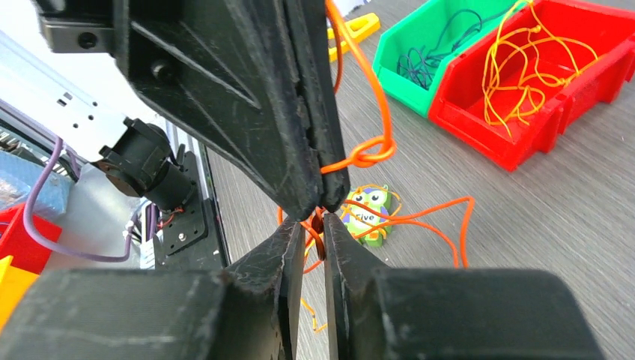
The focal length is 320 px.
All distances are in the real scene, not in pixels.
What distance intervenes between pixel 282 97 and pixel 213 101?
33 millimetres

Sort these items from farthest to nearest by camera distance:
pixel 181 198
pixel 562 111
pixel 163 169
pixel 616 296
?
pixel 181 198 → pixel 163 169 → pixel 562 111 → pixel 616 296

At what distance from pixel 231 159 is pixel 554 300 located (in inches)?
3.69

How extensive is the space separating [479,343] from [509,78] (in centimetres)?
45.7

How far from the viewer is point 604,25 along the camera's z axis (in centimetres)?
32.3

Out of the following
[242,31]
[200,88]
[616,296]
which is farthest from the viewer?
[616,296]

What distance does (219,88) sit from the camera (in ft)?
0.339

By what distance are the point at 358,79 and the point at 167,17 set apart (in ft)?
1.516

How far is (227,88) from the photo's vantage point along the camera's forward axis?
0.096 m

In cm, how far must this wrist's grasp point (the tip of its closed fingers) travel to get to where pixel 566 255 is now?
26.1

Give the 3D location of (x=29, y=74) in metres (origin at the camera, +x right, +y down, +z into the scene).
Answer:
(-0.299, -0.110, 0.331)

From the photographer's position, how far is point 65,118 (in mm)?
356

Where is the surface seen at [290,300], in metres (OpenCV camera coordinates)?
(-0.008, 0.031, 0.084)

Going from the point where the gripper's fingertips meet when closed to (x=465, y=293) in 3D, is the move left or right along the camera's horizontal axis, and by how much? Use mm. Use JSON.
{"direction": "right", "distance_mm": 18}

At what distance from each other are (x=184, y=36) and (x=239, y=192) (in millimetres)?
397

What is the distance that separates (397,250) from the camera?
0.343 metres

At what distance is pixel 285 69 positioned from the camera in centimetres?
8.7

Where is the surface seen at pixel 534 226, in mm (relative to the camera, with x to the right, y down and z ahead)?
(204, 43, 305)

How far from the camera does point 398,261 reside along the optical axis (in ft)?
1.101

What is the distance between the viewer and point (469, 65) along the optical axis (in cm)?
36.4

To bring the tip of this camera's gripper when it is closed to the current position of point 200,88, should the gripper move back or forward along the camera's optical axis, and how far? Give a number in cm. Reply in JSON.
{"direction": "back", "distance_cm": 4.0}

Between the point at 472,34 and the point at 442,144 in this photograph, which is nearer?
the point at 442,144

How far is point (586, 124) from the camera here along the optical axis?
0.342 m

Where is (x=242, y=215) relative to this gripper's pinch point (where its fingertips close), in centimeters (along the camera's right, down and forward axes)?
(-10.4, 3.2, 30.5)

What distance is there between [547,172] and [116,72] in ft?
2.457

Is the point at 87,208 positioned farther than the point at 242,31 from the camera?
Yes

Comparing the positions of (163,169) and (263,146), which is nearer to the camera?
(263,146)
